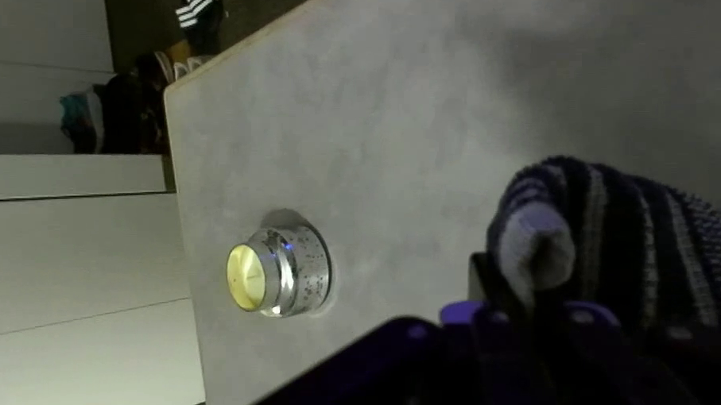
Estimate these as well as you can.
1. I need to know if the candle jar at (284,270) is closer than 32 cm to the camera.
No.
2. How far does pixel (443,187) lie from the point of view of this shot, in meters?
About 0.41 m.
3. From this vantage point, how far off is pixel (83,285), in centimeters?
About 233 cm.
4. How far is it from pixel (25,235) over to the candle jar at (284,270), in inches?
About 81 in.
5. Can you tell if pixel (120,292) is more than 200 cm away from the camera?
Yes.
